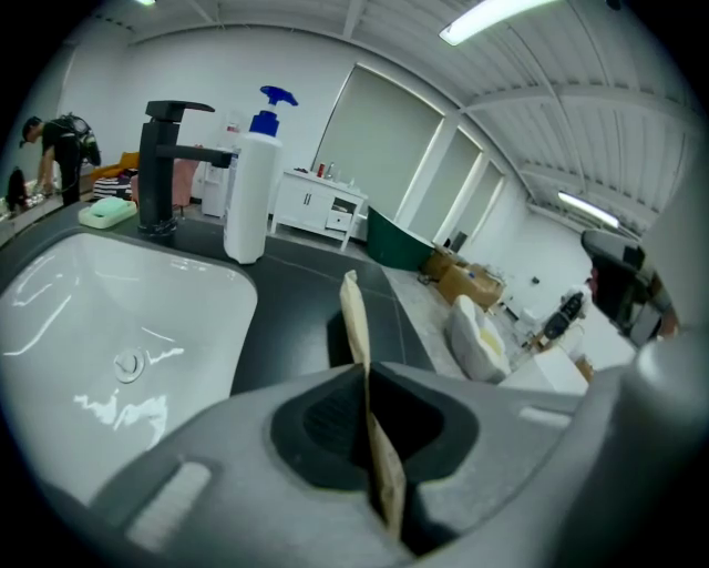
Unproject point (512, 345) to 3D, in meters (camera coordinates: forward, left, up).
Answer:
(2.000, -2.352, -1.002)

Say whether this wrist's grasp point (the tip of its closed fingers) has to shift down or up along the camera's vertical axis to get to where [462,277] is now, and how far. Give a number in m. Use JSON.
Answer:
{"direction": "up", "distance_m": 0.104}

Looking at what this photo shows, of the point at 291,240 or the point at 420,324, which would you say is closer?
the point at 420,324

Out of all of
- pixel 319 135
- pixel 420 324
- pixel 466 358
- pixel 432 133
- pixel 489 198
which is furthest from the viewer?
pixel 489 198

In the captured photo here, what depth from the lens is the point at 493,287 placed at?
1961 millimetres

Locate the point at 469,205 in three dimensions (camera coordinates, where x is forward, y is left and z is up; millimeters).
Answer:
(2767, -2080, 1474)

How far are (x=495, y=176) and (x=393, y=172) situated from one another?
2.231 m

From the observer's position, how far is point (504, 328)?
93.53 inches

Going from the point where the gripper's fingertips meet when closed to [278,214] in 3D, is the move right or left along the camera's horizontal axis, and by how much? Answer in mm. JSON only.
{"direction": "left", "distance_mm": 965}

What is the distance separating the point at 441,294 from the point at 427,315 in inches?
31.57

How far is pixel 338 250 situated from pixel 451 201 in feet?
7.482

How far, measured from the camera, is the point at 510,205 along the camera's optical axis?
274.9cm

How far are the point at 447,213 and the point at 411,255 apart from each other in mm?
1334

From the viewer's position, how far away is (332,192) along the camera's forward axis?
1737 millimetres

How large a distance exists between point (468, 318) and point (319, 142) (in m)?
2.612

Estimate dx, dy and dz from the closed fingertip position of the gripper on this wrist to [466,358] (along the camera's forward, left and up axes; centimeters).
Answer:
(103.1, -83.0, -56.5)

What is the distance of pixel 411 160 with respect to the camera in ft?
7.150

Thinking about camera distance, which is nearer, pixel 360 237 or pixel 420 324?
pixel 420 324

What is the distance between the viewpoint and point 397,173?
7.449 ft

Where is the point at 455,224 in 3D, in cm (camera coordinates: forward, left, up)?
(289.4, -180.9, 110.0)

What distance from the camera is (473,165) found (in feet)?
7.669

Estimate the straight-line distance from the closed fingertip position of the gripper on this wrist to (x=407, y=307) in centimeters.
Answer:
164.8

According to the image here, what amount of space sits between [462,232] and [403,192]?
1614mm

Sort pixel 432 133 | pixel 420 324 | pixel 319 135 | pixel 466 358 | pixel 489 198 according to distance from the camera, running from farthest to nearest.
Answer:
pixel 489 198 > pixel 432 133 > pixel 319 135 > pixel 420 324 > pixel 466 358

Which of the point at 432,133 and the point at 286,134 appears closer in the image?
the point at 286,134

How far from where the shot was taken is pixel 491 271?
2.084 metres

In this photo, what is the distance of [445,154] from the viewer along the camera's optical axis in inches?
85.48
